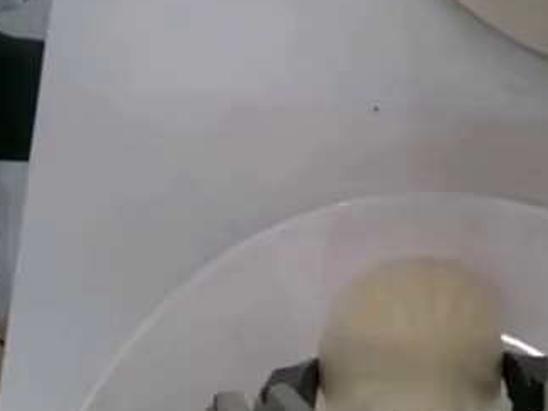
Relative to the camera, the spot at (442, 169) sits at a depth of 0.256 metres.
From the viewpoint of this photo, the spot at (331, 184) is 0.261 metres away.
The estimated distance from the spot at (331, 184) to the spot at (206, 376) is 0.101 metres.
